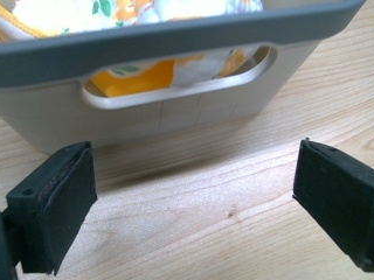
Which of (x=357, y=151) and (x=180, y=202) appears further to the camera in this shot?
(x=357, y=151)

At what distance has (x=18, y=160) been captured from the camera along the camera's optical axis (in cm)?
14.5

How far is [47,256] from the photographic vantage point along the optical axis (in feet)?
0.208

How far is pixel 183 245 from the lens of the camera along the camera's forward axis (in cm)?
13.8

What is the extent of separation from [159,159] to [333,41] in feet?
0.664

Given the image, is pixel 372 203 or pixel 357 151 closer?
pixel 372 203

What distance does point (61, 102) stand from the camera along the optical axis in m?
0.098

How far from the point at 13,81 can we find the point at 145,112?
60 millimetres

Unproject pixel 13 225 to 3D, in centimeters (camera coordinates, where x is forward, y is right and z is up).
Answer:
(6.0, -4.4, -2.2)

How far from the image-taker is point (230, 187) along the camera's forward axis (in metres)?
0.159

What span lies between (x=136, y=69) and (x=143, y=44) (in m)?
0.025

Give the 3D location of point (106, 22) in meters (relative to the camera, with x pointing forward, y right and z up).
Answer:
(0.142, -0.046, 0.067)

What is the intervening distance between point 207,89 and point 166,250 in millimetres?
87

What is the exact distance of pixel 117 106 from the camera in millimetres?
112

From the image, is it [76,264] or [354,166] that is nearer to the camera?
[354,166]

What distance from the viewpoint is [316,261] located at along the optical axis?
0.145m

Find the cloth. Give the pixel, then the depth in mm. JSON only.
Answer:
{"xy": [136, 78], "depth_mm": 112}

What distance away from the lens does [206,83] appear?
12.4cm
